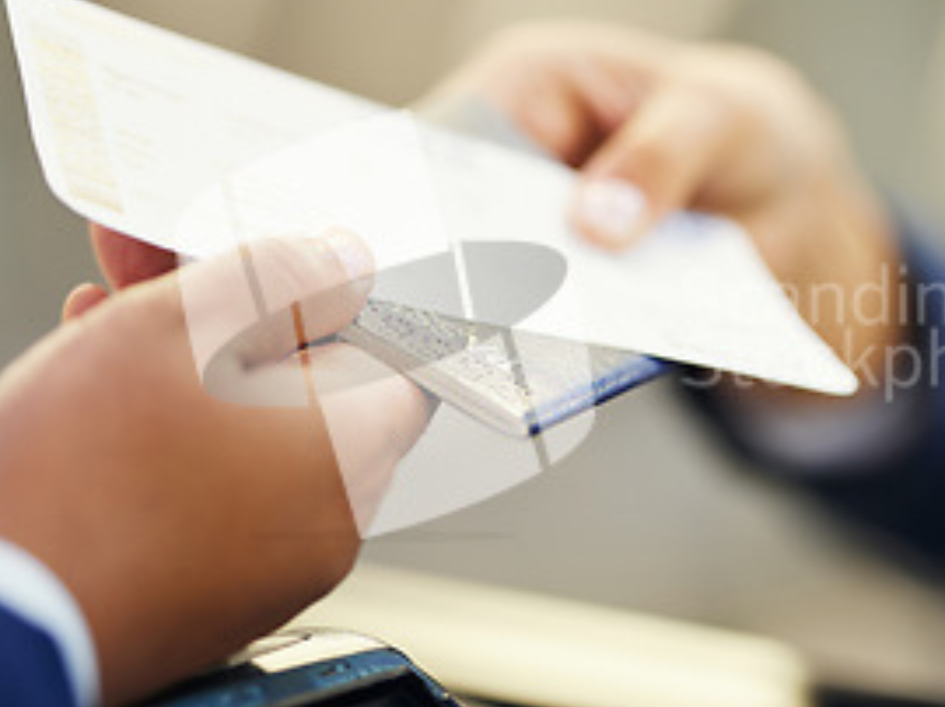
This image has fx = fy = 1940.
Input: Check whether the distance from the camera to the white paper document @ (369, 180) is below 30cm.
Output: no
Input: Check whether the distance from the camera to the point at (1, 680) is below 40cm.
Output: yes
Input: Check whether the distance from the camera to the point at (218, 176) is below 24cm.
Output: no
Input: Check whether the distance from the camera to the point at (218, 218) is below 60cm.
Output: yes
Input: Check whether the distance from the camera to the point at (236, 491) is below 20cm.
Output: no
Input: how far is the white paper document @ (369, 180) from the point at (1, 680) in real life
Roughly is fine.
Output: about 15cm
